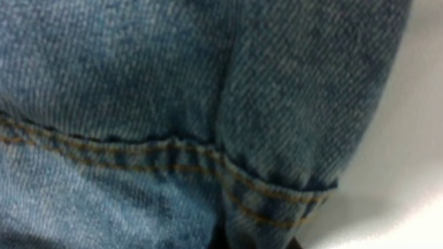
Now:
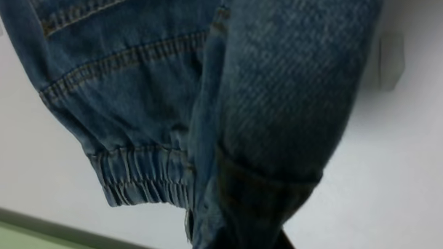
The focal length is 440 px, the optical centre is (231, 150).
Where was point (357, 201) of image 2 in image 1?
out of view
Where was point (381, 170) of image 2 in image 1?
out of view
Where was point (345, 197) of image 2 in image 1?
out of view
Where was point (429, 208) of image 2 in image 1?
out of view
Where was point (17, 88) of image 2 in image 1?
out of view
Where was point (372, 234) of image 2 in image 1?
out of view
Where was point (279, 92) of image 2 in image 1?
moved
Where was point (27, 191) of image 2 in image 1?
out of view
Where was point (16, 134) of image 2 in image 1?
out of view
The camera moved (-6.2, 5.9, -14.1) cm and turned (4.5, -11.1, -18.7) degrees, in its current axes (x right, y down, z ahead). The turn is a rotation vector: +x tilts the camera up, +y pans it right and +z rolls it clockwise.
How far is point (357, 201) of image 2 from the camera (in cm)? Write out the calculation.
Match in image 1: out of view, so can't triangulate
Depth ≈ 26.4 cm
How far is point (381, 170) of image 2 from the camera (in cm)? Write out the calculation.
Match in image 1: out of view, so can't triangulate
Depth ≈ 25.4 cm
